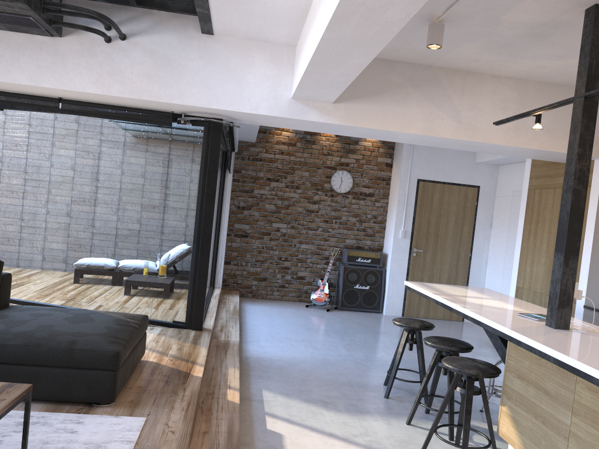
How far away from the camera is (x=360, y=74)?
4560mm

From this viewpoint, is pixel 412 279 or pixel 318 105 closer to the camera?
pixel 318 105

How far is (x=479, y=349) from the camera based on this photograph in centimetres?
632

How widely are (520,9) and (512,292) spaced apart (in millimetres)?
3895

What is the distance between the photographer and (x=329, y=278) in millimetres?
8297

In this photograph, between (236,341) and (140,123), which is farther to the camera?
(236,341)

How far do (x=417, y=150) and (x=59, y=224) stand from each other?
5105 millimetres

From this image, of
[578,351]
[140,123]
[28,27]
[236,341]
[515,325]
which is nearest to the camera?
[578,351]

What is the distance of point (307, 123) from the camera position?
467 cm

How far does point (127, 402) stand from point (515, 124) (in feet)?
13.0

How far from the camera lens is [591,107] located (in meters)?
3.11

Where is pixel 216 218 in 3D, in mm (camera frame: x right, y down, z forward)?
(-1092, -179, 6845)

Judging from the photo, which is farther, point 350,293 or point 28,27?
point 350,293

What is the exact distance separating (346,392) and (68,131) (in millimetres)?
3726

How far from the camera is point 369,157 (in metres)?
8.26

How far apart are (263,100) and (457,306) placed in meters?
2.33

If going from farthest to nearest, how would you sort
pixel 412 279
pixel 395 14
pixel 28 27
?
pixel 412 279
pixel 28 27
pixel 395 14

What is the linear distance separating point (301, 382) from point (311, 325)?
7.41 feet

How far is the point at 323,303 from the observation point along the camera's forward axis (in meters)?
7.81

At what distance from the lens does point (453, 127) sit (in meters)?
4.68

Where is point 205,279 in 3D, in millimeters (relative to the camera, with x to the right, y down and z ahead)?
(-911, 450, 5000)

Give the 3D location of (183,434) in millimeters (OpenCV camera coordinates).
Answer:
(-622, 1086, 2793)

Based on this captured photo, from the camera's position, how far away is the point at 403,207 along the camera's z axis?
7.89 metres
